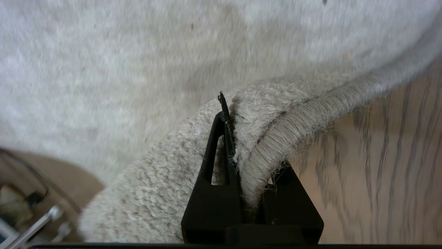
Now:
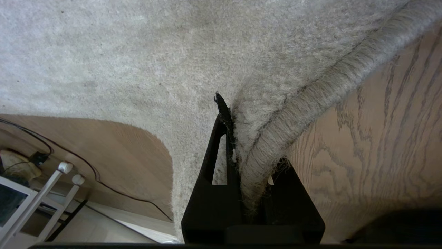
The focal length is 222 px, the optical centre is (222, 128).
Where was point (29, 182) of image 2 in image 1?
[17, 224]
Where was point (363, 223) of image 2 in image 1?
out of view
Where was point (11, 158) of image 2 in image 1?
[9, 196]
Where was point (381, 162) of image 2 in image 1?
out of view
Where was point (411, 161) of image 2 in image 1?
out of view
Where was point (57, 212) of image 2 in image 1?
out of view
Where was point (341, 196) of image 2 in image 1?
out of view
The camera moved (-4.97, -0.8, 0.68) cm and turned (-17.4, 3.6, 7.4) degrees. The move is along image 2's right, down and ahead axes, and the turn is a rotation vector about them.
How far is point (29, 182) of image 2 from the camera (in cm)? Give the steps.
Match in image 1: (17, 224)
Lens distortion: too large to triangulate
Depth ~ 113.2 cm
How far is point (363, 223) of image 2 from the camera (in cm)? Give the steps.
Match in image 1: out of view, so can't triangulate
Depth ~ 59.3 cm
